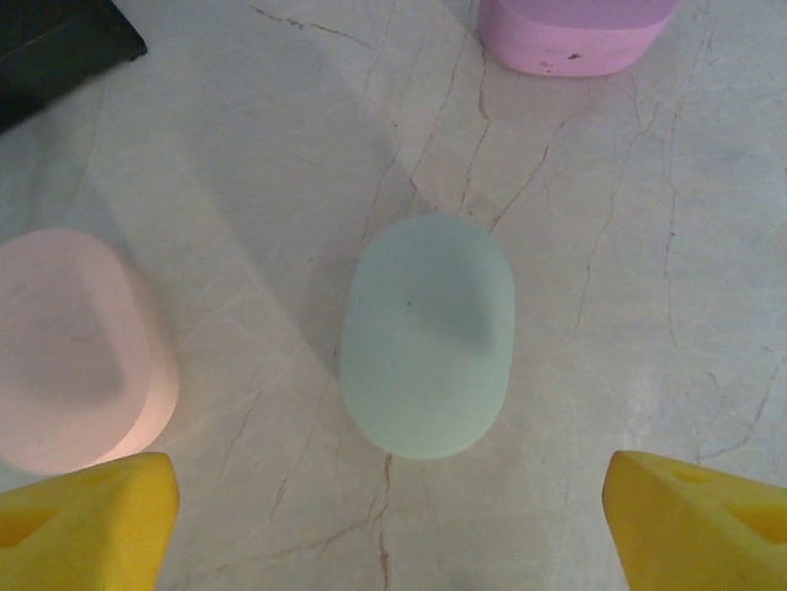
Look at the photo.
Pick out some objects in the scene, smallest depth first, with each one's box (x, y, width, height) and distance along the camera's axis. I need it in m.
1. pink soap bar: [0, 229, 178, 245], 0.108 m
2. light green soap bar: [339, 214, 176, 245], 0.111 m
3. black box: [0, 0, 146, 132], 0.140 m
4. pink soap bar: [478, 0, 202, 76], 0.146 m

